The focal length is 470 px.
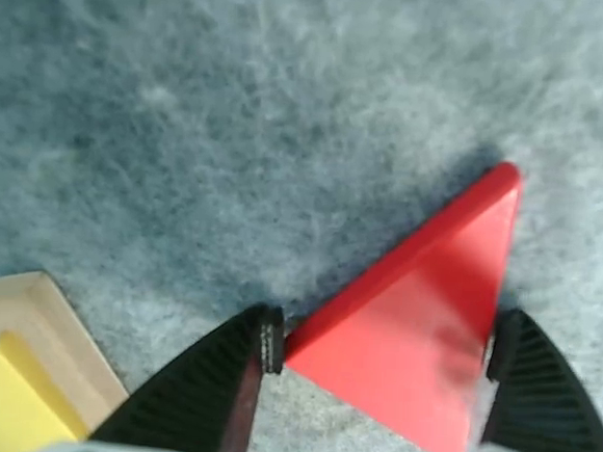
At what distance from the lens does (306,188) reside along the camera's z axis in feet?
0.317

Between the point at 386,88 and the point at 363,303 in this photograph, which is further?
the point at 363,303

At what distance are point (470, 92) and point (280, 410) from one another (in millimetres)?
101

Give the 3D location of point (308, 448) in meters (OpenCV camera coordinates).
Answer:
(0.002, 0.069, 0.146)

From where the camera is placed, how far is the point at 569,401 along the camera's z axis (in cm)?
8.5

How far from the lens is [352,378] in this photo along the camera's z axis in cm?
11.9

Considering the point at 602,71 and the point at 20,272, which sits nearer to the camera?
the point at 602,71

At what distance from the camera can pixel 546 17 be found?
0.251 feet

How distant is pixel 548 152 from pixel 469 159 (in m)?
0.015

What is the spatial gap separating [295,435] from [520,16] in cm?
12.5

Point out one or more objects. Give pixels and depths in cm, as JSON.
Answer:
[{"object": "red triangle", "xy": [428, 294], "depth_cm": 10.0}]

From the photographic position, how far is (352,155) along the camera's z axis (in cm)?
9.2

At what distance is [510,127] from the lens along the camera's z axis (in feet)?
0.285

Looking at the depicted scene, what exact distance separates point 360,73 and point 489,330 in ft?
0.210

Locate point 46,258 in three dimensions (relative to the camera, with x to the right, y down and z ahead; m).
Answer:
(-0.059, 0.007, 0.111)

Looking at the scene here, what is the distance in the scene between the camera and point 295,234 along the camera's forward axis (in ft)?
0.338

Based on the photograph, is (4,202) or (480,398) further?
(480,398)

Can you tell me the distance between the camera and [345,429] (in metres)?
0.140
